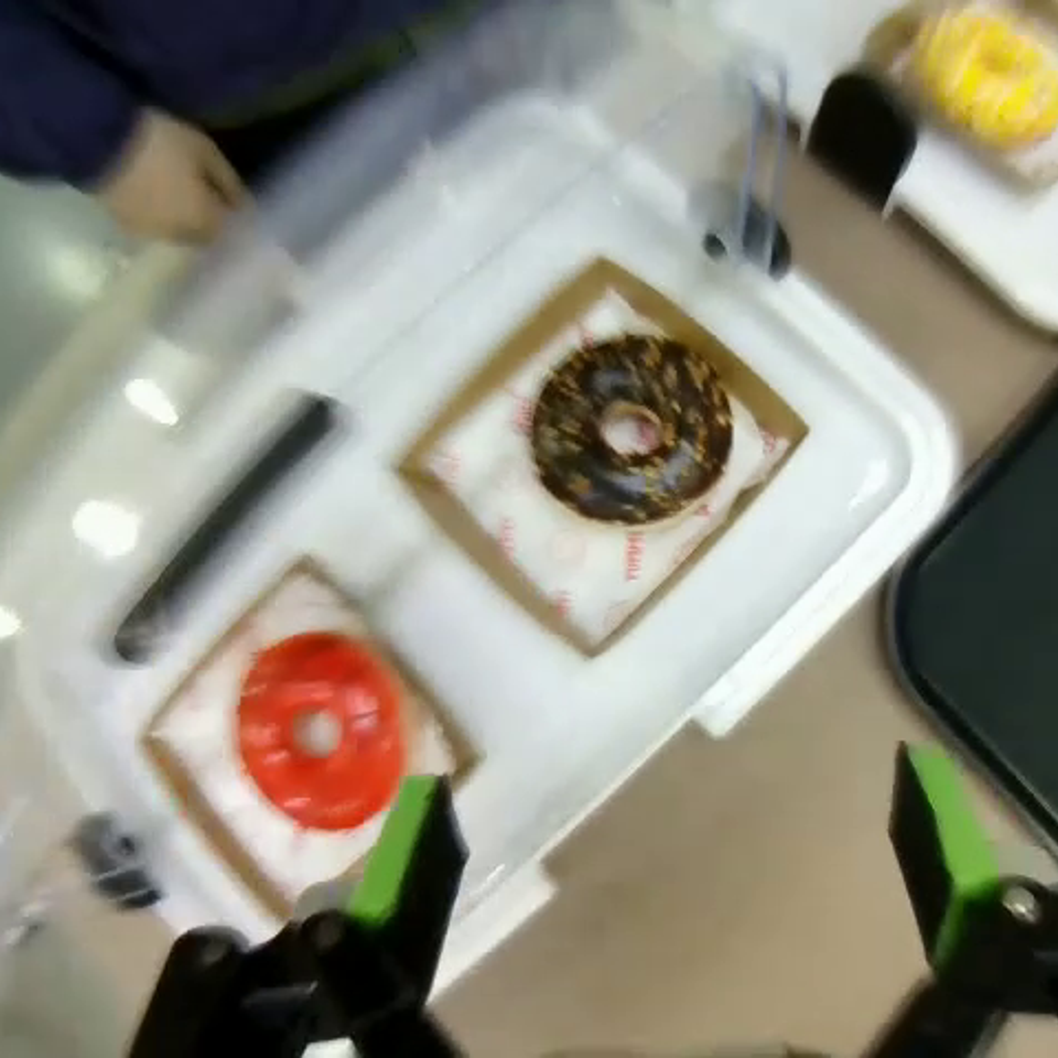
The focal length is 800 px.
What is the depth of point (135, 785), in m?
0.374
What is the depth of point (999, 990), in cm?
7.6
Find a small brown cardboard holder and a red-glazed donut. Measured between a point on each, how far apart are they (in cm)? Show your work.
Small brown cardboard holder: pixel (602, 276), depth ≈ 36.7 cm
Red-glazed donut: pixel (318, 704), depth ≈ 34.1 cm
Gap in the image plane ≈ 23.8 cm
Depth gap = 36.7 − 34.1 = 2.6 cm
Straight-line distance = √(gap in the image plane² + depth gap²) = √(23.8² + 2.6²) = 23.9 cm
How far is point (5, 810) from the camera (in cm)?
39.1
